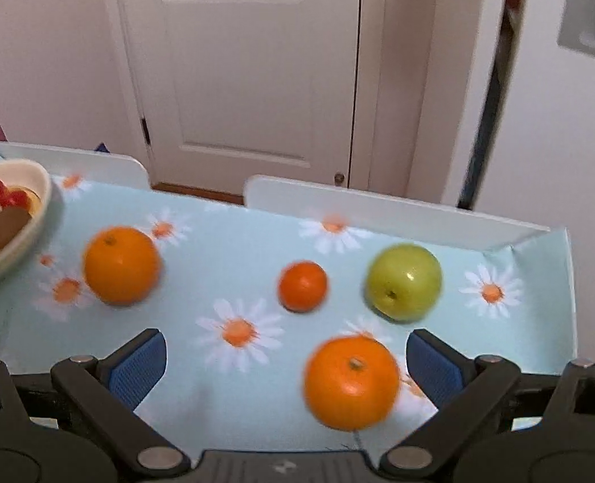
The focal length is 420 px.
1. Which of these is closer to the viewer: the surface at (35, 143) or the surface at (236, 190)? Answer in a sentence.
Weighing the surface at (35, 143) against the surface at (236, 190) for camera distance, the nearer is the surface at (35, 143).
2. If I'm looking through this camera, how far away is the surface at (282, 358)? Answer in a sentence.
The surface at (282, 358) lies at roughly 0.283 m from the camera.
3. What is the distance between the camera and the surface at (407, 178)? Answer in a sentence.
The surface at (407, 178) has a depth from the camera of 1.356 m.
